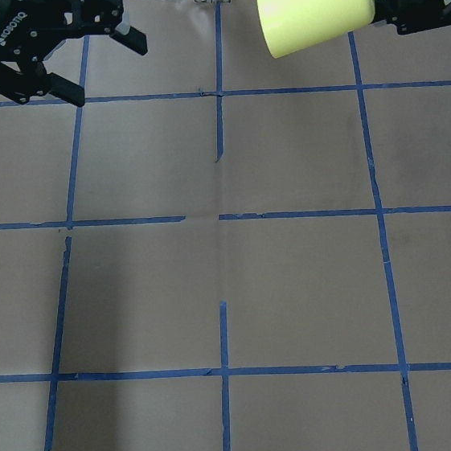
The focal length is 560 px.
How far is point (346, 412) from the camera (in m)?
0.755
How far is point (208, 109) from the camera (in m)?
0.969
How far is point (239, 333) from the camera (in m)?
0.804
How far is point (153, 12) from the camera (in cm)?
106.9
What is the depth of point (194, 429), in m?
0.755
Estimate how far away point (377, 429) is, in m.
0.743
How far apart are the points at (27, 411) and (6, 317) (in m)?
0.143
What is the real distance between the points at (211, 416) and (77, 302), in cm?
25.7
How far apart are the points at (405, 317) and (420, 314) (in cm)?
2.2
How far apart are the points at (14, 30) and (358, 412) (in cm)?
62.1
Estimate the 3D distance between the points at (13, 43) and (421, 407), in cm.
65.9
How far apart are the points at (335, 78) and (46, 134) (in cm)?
51.3
